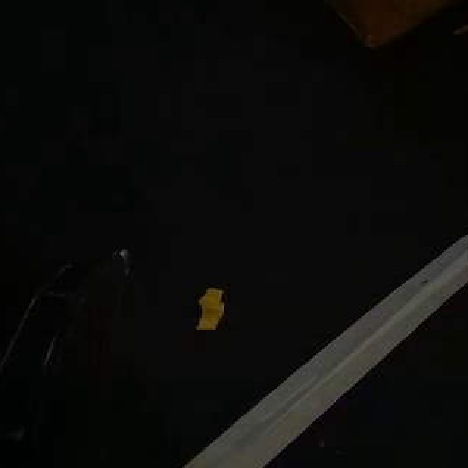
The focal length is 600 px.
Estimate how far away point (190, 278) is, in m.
0.55
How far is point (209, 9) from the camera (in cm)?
58.8
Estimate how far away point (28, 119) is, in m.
0.53
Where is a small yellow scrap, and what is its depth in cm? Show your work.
Location: (212, 302)
Edge pixels: (208, 330), (213, 288)
Size in the image = sqrt((213 - 208)^2 + (330 - 288)^2) = 42 px
Real size ≈ 3.9 cm
Distance from the camera = focal length * real size / size in the image = 600 * 3.9 / 42 = 55.7 cm
